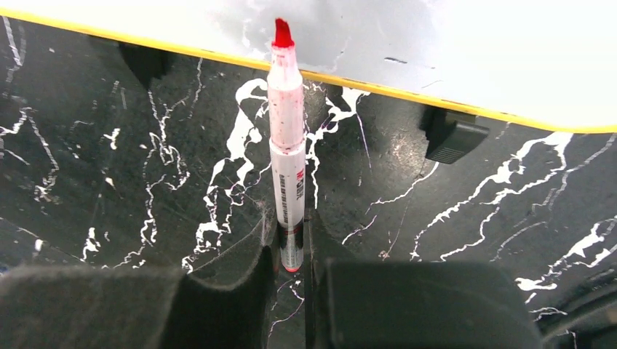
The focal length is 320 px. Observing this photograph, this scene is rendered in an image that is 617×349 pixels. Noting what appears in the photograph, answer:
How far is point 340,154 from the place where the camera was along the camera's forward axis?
17.2 cm

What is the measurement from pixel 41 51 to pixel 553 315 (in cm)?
34.4

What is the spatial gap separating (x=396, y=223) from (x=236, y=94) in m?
0.117

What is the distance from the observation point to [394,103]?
15.4 centimetres

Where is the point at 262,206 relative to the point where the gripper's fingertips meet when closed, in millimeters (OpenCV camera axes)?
(-21, 1, 49)

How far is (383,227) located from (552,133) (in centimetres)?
9.6

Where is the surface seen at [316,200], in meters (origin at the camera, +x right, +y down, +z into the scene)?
(0.005, 0.013, 0.189)

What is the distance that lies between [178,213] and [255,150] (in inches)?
3.05

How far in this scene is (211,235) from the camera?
0.713ft

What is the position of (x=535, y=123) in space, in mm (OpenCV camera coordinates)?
(92, -22, 126)

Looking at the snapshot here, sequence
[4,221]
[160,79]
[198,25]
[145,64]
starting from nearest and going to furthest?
[198,25], [145,64], [160,79], [4,221]

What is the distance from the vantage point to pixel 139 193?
8.28 inches

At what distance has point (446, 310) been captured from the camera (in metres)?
0.031

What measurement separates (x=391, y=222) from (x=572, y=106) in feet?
0.337

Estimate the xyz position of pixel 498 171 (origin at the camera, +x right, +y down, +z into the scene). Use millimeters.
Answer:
(97, -3, 161)

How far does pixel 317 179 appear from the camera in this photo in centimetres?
18.2

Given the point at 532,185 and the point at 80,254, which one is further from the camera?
the point at 80,254

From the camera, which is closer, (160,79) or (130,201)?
(160,79)

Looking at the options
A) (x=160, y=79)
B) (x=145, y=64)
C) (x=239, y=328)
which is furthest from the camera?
(x=160, y=79)

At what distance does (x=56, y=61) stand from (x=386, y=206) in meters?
0.204

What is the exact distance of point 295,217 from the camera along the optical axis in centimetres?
11.5

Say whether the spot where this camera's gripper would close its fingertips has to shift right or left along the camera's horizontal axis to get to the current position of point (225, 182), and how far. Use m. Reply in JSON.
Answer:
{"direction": "left", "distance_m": 0.043}

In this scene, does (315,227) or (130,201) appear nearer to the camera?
(315,227)

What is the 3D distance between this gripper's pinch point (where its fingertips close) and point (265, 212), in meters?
0.054

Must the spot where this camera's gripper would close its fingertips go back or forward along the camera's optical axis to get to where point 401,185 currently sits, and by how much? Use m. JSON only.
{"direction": "forward", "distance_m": 0.025}

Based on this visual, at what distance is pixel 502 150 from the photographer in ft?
0.511

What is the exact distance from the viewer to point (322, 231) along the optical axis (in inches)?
4.37
